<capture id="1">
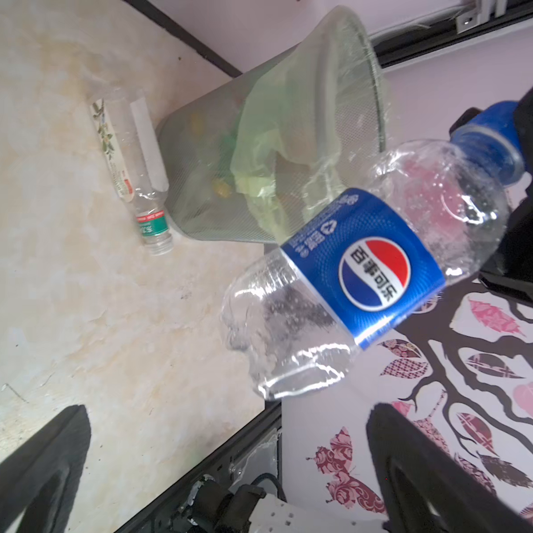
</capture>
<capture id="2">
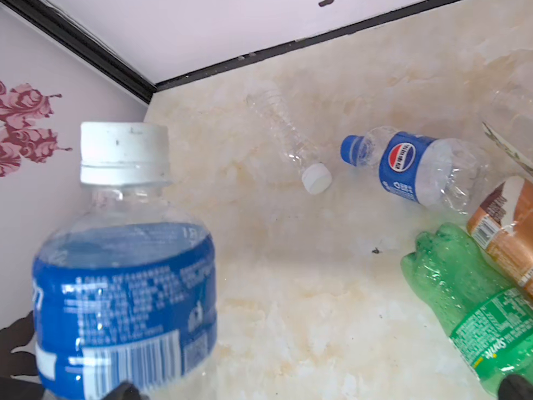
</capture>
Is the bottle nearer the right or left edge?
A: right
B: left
B
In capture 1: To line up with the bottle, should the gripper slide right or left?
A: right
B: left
A
